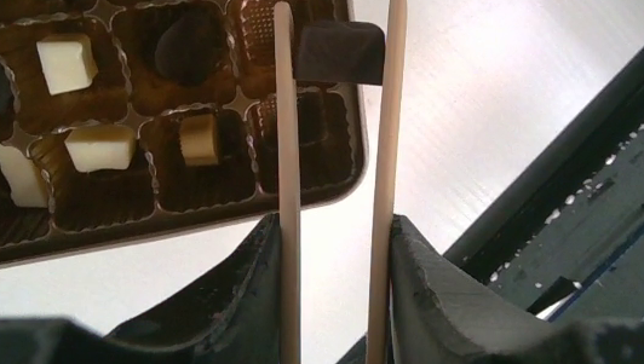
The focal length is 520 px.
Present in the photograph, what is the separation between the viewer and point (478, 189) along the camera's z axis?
0.994ft

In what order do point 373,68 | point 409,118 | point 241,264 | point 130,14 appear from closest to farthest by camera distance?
1. point 241,264
2. point 373,68
3. point 130,14
4. point 409,118

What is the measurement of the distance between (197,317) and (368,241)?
0.231m

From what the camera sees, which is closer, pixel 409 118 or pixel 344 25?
pixel 344 25

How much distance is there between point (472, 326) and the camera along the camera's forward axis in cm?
7.2

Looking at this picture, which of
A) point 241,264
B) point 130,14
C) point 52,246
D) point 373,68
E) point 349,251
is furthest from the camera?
point 349,251

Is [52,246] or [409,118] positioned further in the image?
[409,118]

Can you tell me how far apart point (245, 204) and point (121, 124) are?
5.9 cm

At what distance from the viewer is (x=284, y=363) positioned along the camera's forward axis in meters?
0.128

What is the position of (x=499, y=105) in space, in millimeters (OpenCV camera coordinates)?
(99, -42, 284)

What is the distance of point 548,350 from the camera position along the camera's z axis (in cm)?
4.0

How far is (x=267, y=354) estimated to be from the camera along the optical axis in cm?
11.5

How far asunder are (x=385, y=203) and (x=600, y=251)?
26.0cm

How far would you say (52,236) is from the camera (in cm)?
22.0

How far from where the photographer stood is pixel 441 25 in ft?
0.856

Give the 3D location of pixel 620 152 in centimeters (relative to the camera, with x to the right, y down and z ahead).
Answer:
(18.1, -1.8, 30.6)

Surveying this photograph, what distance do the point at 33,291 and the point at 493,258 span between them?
265mm

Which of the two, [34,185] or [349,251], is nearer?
[34,185]

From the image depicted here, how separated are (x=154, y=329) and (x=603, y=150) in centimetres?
30.5

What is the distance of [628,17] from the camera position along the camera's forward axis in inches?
10.81

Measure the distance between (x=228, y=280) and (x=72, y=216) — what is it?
15.7cm

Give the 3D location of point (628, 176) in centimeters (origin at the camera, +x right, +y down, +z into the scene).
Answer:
(19.0, -0.4, 31.3)

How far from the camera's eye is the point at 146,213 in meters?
0.224
